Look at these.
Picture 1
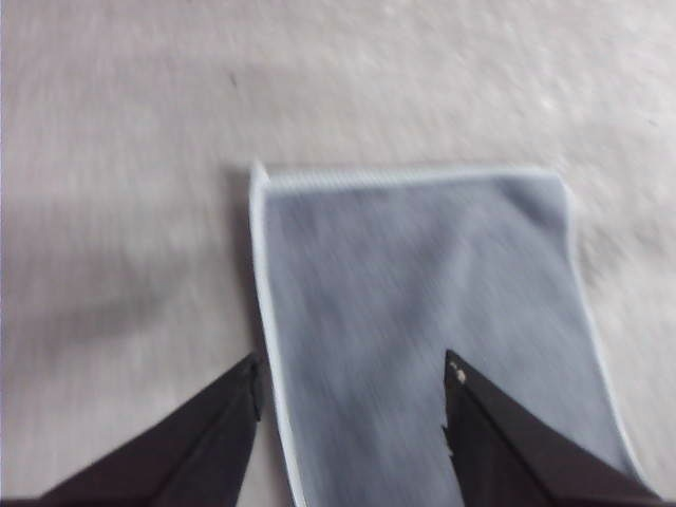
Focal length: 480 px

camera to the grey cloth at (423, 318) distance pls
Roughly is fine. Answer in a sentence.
The grey cloth at (423, 318) appears at a camera distance of 26 cm.
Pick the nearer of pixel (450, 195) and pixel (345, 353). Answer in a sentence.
Looking at pixel (450, 195) and pixel (345, 353), the camera sits closer to pixel (345, 353).
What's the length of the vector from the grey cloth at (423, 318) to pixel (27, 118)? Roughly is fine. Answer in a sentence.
As the crow flies, the grey cloth at (423, 318) to pixel (27, 118) is 20 cm.
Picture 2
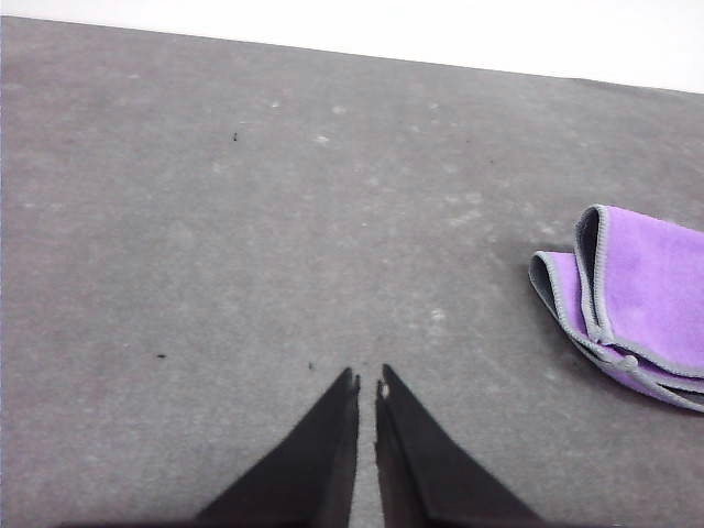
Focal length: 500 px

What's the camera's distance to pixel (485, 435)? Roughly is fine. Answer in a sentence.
The distance between the lens and pixel (485, 435) is 24 cm.
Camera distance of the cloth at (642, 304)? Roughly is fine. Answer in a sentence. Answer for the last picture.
Relative to the camera, the cloth at (642, 304) sits at a depth of 30 cm.
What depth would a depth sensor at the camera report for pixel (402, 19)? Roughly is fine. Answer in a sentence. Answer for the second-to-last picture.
The image puts pixel (402, 19) at a depth of 32 cm.
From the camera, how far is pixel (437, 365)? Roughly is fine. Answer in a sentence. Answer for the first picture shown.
The depth of pixel (437, 365) is 25 cm.
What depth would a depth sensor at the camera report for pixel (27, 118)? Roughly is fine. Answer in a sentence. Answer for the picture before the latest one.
The camera depth at pixel (27, 118) is 18 cm.
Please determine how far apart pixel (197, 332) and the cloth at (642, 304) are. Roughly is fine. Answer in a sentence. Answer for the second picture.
The distance from pixel (197, 332) to the cloth at (642, 304) is 25 cm.
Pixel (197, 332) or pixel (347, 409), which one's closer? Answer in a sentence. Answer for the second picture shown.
For pixel (347, 409) versus pixel (197, 332), closer to the camera is pixel (347, 409).
